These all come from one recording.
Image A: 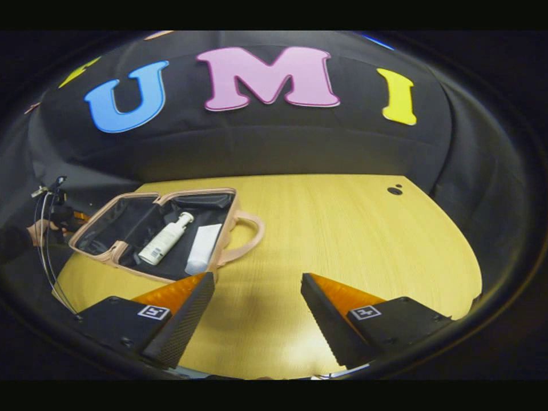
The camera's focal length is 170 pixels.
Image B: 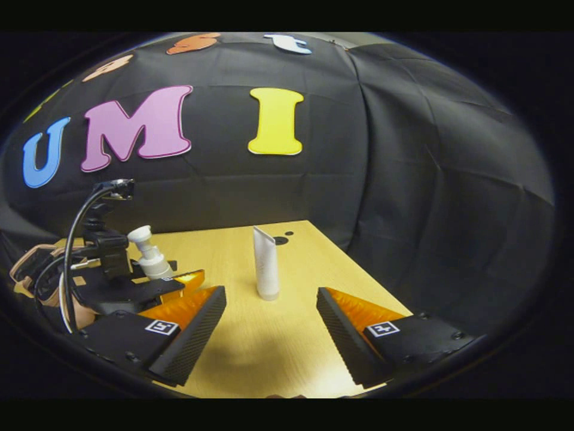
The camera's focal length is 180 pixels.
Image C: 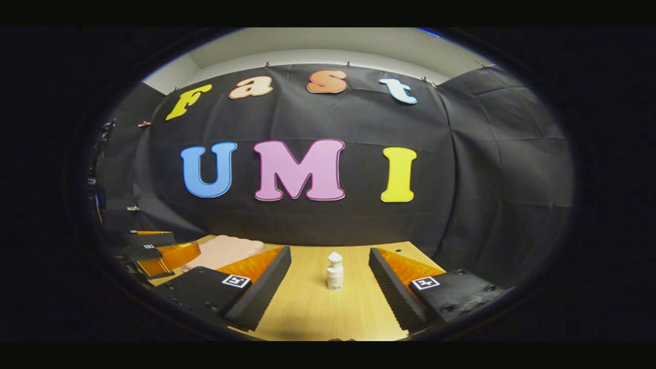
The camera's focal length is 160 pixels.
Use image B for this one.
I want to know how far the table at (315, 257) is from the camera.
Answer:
394 mm
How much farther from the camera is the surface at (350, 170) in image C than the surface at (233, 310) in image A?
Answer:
372 mm
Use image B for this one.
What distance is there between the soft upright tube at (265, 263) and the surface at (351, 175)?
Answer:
518 mm
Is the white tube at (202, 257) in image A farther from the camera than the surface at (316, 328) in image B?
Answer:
yes
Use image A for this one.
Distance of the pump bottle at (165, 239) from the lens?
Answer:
316 mm
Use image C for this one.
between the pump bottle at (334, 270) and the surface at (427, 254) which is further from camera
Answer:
the surface at (427, 254)
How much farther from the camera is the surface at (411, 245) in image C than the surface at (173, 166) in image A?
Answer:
118 mm
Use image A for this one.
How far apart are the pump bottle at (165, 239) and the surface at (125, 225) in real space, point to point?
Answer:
120 mm
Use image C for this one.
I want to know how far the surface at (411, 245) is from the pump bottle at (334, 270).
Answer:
514 mm
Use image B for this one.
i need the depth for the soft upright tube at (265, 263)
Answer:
235 mm
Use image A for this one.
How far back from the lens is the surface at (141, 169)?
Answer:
528 mm
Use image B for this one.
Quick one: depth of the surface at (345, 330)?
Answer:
77 mm
